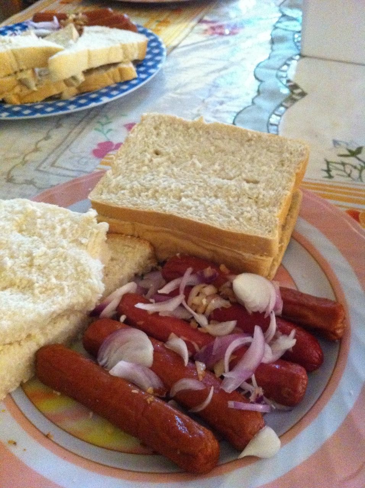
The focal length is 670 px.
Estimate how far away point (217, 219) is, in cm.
39.7
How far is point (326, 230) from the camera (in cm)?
41.6
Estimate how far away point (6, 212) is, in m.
0.400
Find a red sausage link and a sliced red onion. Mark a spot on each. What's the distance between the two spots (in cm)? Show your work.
Red sausage link: at (166, 325), depth: about 36.2 cm
Sliced red onion: at (246, 363), depth: about 34.2 cm
Difference in the image plane: about 4.5 cm
Depth difference = 36.2 - 34.2 = 2.0 cm
Straight-line distance = sqrt(difference in the image plane^2 + depth difference^2) = sqrt(4.5^2 + 2.0^2) = 4.9 cm
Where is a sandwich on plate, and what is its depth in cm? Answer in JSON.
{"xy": [205, 191], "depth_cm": 41.7}
